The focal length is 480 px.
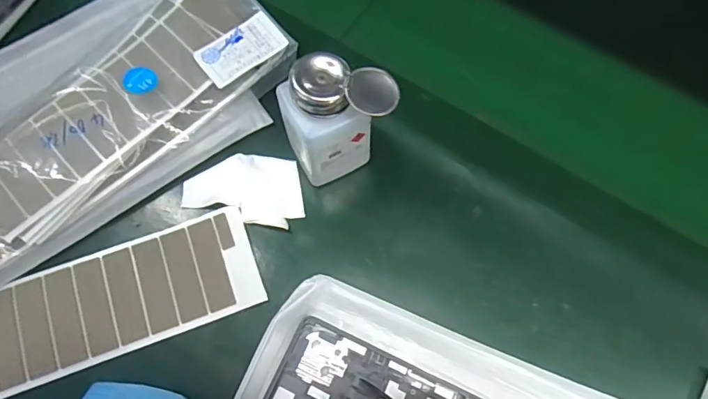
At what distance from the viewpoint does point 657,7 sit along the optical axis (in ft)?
1.739

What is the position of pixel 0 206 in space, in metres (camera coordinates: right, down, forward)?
(-0.246, 0.005, 0.331)

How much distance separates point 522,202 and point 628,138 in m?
0.113

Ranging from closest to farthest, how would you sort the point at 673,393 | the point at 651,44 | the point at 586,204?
the point at 673,393 < the point at 586,204 < the point at 651,44

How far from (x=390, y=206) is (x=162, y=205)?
18.1 centimetres

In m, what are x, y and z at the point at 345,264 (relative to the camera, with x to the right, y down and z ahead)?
(-0.006, 0.050, 0.363)

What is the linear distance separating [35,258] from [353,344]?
0.244m

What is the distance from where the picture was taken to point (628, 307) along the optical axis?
0.350m

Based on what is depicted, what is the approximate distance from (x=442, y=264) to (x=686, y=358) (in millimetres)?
180

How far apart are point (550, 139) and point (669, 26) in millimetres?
267

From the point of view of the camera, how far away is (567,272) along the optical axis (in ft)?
1.186

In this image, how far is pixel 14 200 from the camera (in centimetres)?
33.6

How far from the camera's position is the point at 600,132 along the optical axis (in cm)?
40.3

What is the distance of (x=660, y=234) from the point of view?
0.367m

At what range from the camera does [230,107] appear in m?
0.389

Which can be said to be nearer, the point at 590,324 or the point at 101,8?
the point at 590,324

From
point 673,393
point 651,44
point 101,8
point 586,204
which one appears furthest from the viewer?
point 651,44

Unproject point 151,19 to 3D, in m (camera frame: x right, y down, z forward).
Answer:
(-0.172, -0.153, 0.405)

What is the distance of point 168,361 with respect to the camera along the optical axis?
337 millimetres

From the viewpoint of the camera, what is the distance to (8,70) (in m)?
0.401

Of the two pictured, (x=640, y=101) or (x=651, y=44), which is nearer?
(x=640, y=101)

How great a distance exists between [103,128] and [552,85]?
37.3 centimetres

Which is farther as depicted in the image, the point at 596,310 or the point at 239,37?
the point at 239,37
